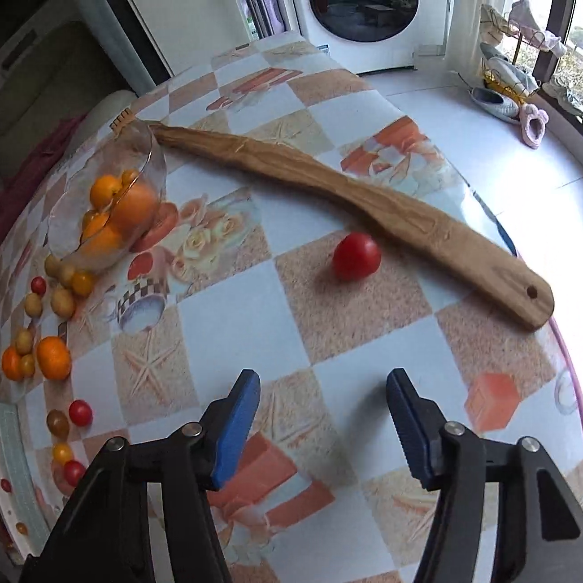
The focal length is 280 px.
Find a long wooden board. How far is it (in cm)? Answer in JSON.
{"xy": [328, 179], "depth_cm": 14.8}
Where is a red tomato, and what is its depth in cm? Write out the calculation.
Location: (355, 256)
Endpoints: (331, 268), (378, 245)
Apparent size = sqrt((378 - 331)^2 + (268 - 245)^2) = 52 px
Actual size ≈ 2.5 cm
Distance = focal length * actual size / apparent size = 280 * 2.5 / 52 = 13.5 cm
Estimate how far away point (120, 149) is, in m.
0.169
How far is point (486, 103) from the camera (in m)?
0.828
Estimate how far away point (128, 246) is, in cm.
15.6
